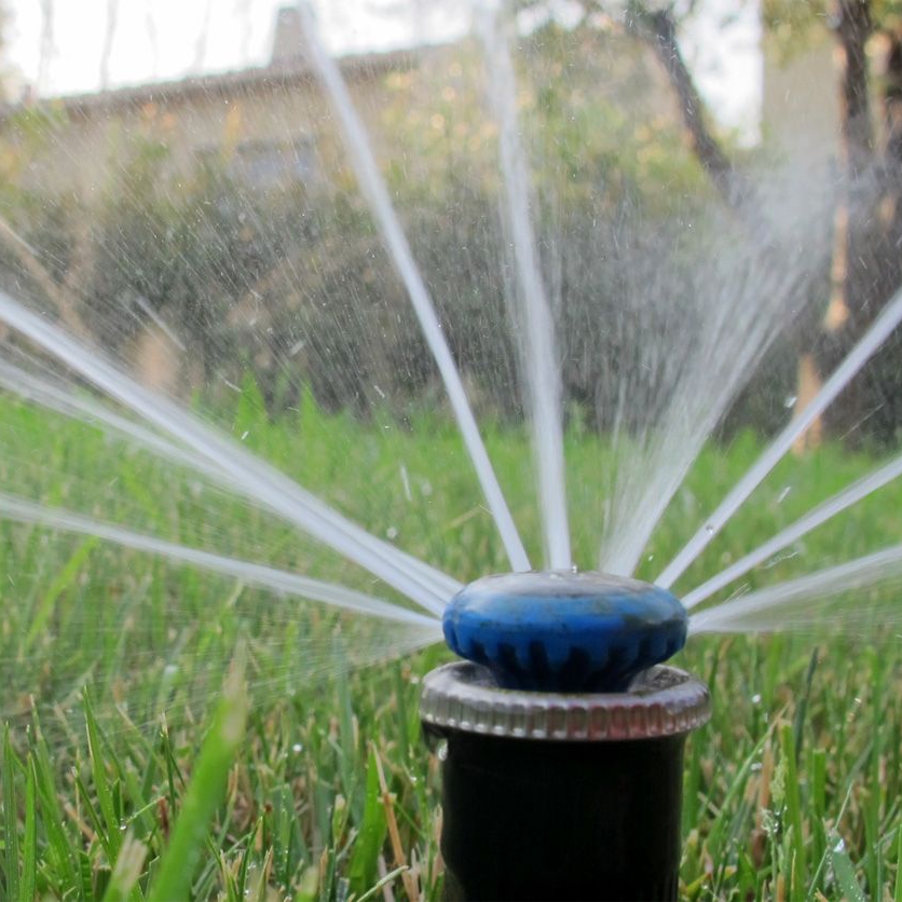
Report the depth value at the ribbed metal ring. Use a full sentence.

Looking through the camera, the ribbed metal ring is about 20.3 cm away.

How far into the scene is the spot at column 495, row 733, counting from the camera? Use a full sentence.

The photo places the spot at column 495, row 733 at a depth of 20.5 cm.

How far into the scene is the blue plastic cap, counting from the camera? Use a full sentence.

From where the picture was taken, the blue plastic cap is about 20.2 cm away.

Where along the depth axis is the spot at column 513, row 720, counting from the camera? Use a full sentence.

The camera sees the spot at column 513, row 720 at a depth of 20.4 cm.

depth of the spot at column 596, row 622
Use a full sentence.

The distance from the camera to the spot at column 596, row 622 is 20.2 cm.

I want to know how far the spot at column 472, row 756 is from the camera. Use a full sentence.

The distance between the lens and the spot at column 472, row 756 is 21.1 cm.

